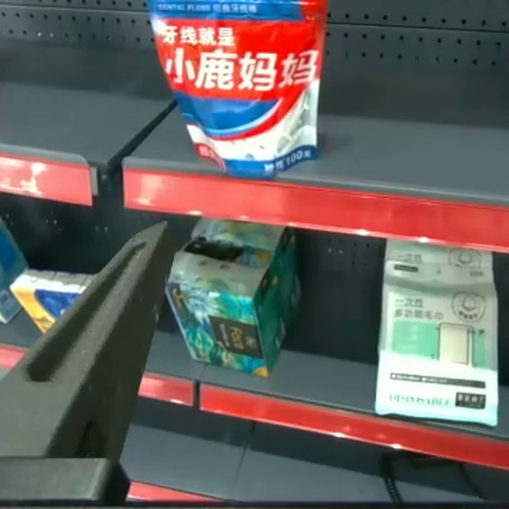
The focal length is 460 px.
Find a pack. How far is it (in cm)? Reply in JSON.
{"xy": [241, 47], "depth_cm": 38.1}
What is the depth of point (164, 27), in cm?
38.8
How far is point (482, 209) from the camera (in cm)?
40.8
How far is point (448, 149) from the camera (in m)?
0.48
